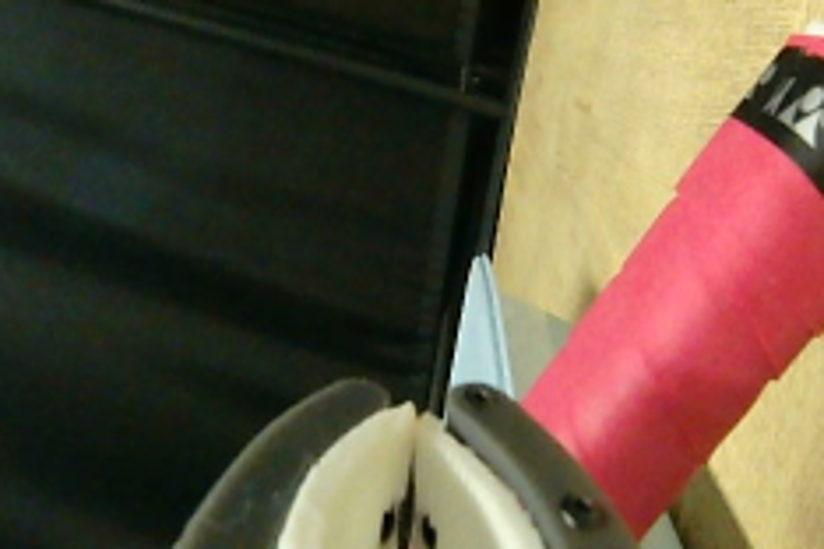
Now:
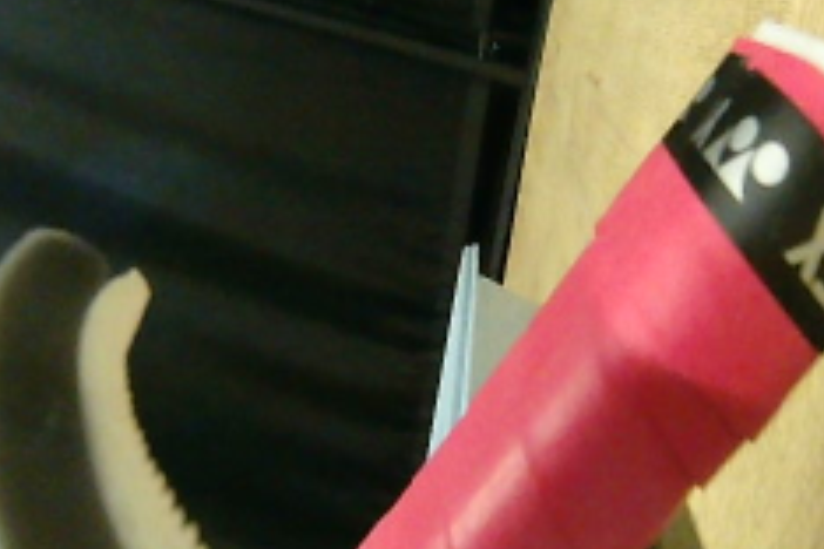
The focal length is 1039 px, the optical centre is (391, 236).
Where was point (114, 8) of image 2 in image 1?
[99, 39]
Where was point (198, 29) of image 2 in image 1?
[182, 60]
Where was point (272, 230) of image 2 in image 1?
[251, 255]
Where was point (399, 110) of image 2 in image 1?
[376, 140]
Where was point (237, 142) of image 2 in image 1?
[218, 169]
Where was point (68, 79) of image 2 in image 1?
[52, 106]
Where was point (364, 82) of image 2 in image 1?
[342, 113]
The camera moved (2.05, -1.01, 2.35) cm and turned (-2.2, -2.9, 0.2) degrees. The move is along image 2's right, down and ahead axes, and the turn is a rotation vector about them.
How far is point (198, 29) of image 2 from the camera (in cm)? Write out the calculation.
Match in image 1: (182, 60)
Lens distortion: small
Corrected for the turn = (182, 60) rotated by (2.2, 2.9, -0.2) degrees = (234, 21)
Disparity in x = 234 - 198 = 36 px
Pixels from centre = 234 - 391 = -157 px
Depth = (focal length * move right - pixels from centre * move ahead) / disparity = (1039 * 2.05 - (-157) * 2.35) / 36 = (2129.95 - (-368.95)) / 36 = 2498.9 / 36 = 69.4 cm
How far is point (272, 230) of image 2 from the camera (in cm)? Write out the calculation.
Match in image 1: (251, 255)
Lens distortion: small
Corrected for the turn = (251, 255) rotated by (2.2, 2.9, -0.2) degrees = (304, 215)
Disparity in x = 304 - 272 = 32 px
Pixels from centre = 304 - 391 = -87 px
Depth = (focal length * move right - pixels from centre * move ahead) / disparity = (1039 * 2.05 - (-87) * 2.35) / 32 = (2129.95 - (-204.45)) / 32 = 2334.4 / 32 = 73.0 cm
